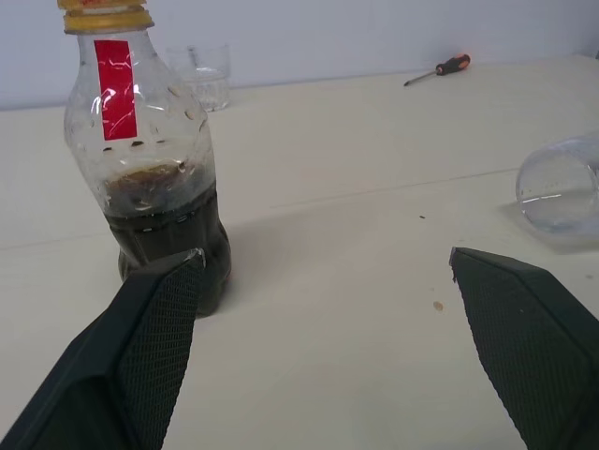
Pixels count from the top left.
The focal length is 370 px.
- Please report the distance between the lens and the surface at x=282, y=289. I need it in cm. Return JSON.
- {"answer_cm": 22.6}
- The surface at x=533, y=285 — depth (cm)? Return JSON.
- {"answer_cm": 7.1}
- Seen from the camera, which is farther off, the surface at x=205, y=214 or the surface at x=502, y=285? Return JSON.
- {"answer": "surface at x=205, y=214"}
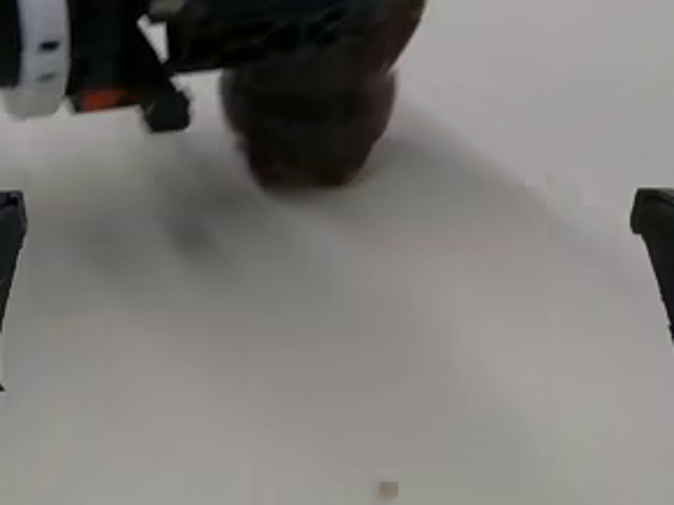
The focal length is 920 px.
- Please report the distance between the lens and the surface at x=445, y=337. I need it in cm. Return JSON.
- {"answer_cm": 28.4}
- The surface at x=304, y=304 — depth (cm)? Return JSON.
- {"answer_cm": 28.5}
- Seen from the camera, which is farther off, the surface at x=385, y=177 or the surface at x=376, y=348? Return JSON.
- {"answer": "surface at x=385, y=177"}
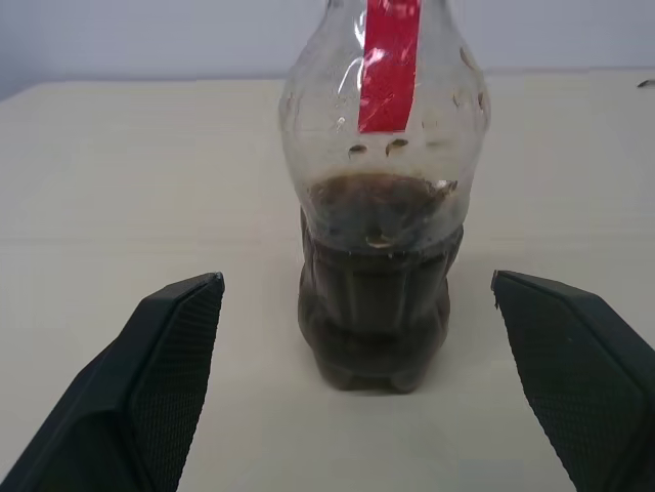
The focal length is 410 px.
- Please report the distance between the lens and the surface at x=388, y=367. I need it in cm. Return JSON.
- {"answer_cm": 15.5}
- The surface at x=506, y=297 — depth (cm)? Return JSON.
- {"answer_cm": 9.7}
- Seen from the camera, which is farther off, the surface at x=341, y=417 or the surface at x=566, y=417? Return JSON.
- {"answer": "surface at x=341, y=417"}
